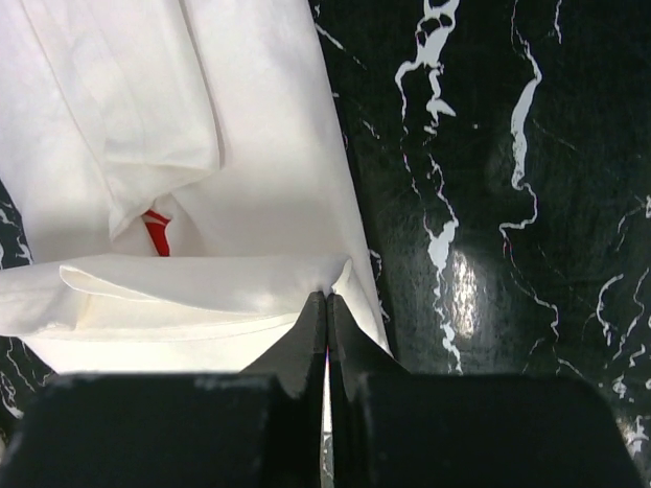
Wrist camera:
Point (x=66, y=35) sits 21.9 cm from the camera.
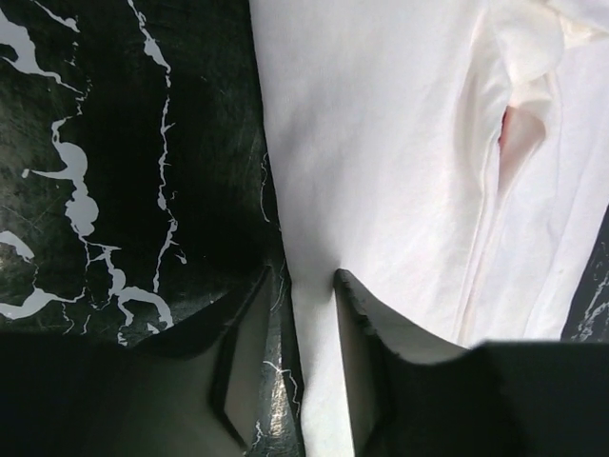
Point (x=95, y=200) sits 11.2 cm from the camera.
